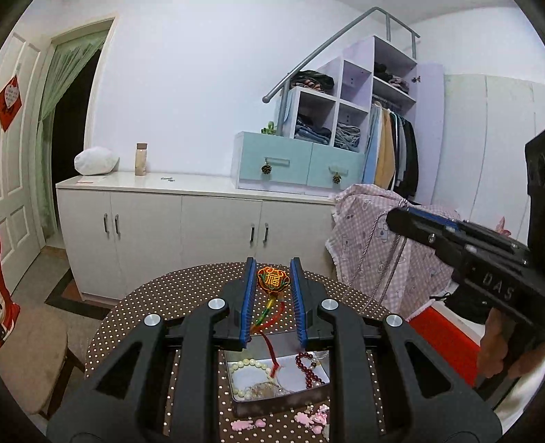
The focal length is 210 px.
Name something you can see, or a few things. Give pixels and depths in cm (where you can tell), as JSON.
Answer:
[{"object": "chain", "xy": [364, 252]}, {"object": "dark red bead bracelet", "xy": [308, 367]}, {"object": "pale bead bracelet", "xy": [249, 363]}, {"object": "brown dotted tablecloth", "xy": [176, 294], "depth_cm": 36.8}, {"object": "shiny metal tin", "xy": [237, 394]}]

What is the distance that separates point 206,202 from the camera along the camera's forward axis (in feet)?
3.06

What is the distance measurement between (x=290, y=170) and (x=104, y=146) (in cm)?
127.6

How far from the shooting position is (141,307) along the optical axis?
307mm

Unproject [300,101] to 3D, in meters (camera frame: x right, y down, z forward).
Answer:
(0.175, -0.738, 1.162)

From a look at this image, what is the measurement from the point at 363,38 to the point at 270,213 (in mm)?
1710

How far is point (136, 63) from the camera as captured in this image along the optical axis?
0.91m

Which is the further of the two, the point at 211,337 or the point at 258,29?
the point at 258,29

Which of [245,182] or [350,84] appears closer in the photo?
[245,182]

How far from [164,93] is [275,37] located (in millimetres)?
870

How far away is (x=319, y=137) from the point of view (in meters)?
1.08

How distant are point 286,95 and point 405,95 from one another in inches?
36.79

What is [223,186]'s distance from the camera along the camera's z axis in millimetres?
1064

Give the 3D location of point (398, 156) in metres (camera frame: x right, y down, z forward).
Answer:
(0.819, -0.411, 1.156)

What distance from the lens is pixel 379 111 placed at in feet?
3.51

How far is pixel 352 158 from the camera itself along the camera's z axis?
1147 mm

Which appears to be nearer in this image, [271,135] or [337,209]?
[271,135]

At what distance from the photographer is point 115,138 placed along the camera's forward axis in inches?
41.95
